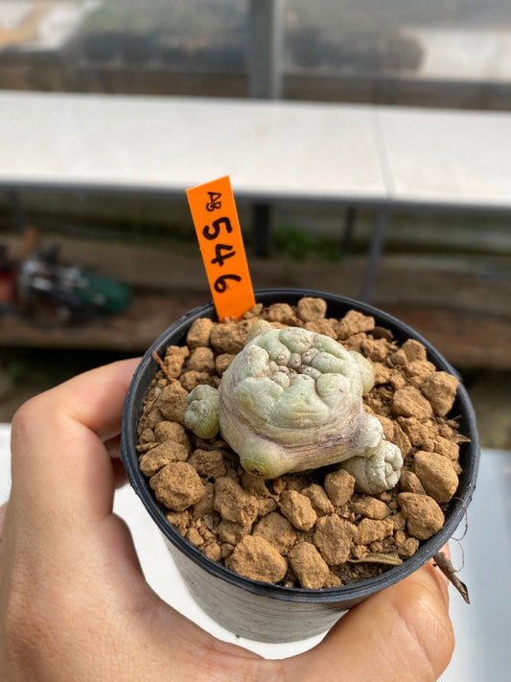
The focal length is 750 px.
how wide would u say the potted cactus plant at column 297, row 457 is
Answer in centimeters. Leave out the unit. 8.1
Report the depth value at the potted cactus plant at column 297, row 457. Answer in centimeters. Leave out the unit. 16.5
